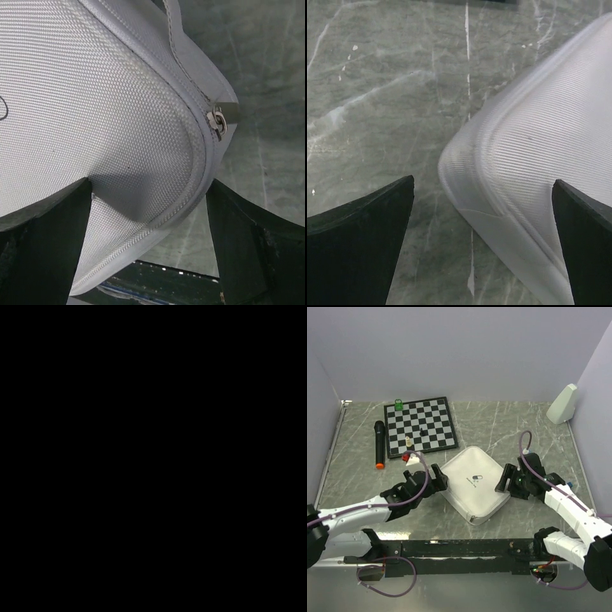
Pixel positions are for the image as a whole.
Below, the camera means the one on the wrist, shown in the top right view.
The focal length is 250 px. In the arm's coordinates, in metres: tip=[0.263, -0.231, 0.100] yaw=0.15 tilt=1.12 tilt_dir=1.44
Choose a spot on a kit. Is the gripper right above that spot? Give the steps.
Kit: pixel (575, 127)
Spot straight below the gripper: (482, 183)
Error right in the image ≈ 0.069 m
Error up in the image ≈ 0.043 m
Image right, in the arm's axes = (cos(yaw), sin(yaw)) = (cos(0.15), sin(0.15)) = (0.989, 0.149)
Image up, in the arm's axes = (-sin(yaw), cos(yaw)) = (-0.149, 0.989)
Move = error right × image right + error up × image up = 0.069 × (0.989, 0.149) + 0.043 × (-0.149, 0.989) = (0.062, 0.053) m
Goal = tip + move = (0.263, -0.231) + (0.062, 0.053) = (0.325, -0.178) m
Distance to move = √(0.062² + 0.053²) = 0.082 m
Lined up (within 0.02 m)? 0.082 ≥ 0.02, so no
